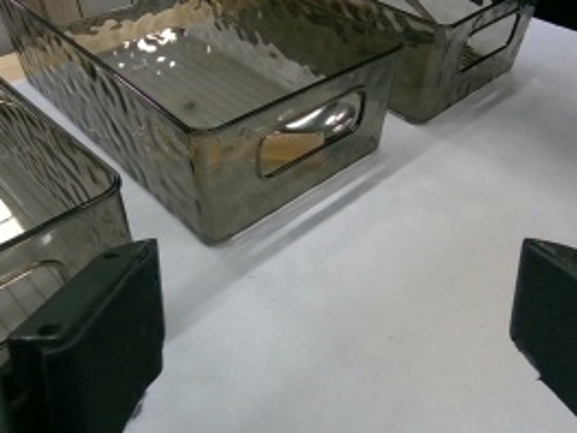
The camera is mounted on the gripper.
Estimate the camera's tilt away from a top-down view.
roughly 46°
